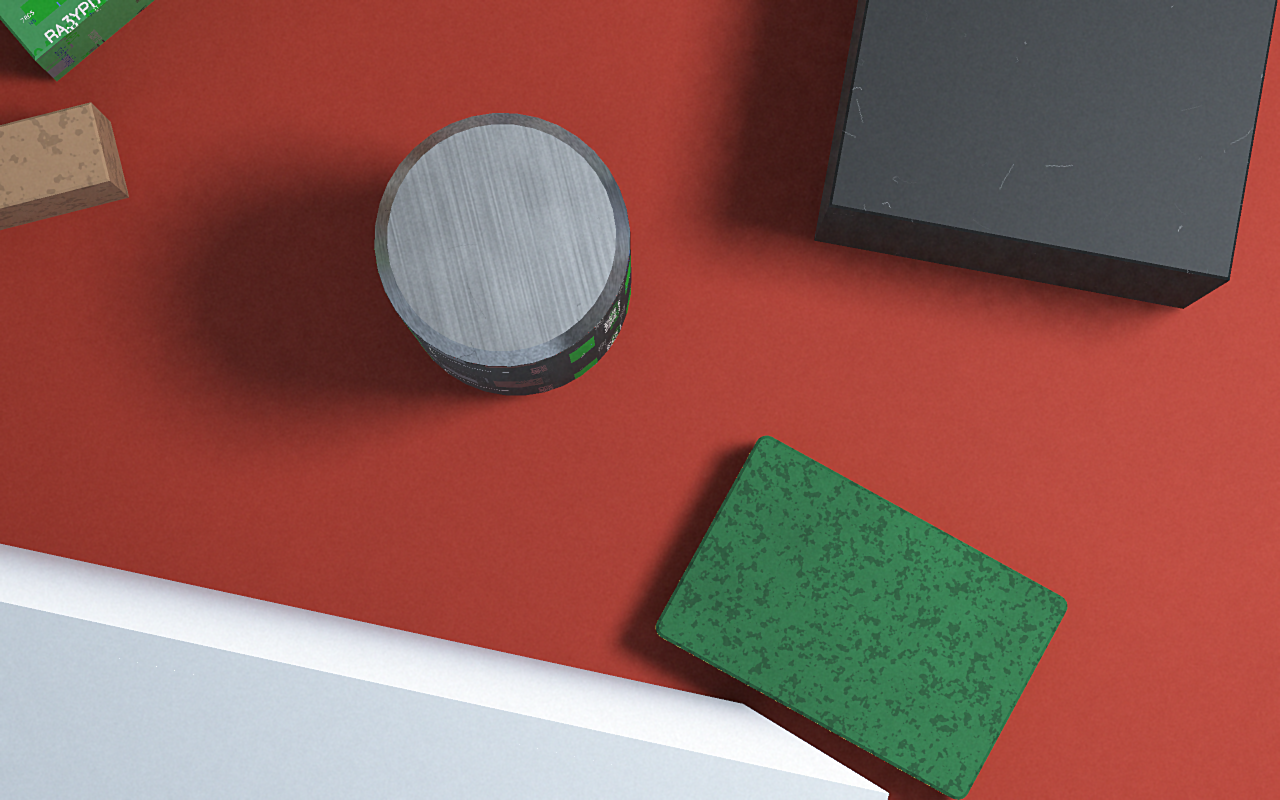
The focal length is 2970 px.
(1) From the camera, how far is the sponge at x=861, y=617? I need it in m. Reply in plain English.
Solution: It's about 0.933 m away.
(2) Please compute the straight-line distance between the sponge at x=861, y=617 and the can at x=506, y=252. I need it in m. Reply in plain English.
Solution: Estimated: 0.173 m.
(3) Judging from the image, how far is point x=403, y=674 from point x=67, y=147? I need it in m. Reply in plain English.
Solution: 0.510 m or so.
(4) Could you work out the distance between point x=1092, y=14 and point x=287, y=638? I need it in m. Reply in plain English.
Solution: 0.447 m or so.
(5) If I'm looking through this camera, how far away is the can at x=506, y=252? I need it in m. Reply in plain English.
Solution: The depth is 0.856 m.
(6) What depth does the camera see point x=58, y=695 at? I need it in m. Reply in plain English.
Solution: I'd say 0.393 m.
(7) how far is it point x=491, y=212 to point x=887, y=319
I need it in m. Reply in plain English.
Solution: roughly 0.166 m
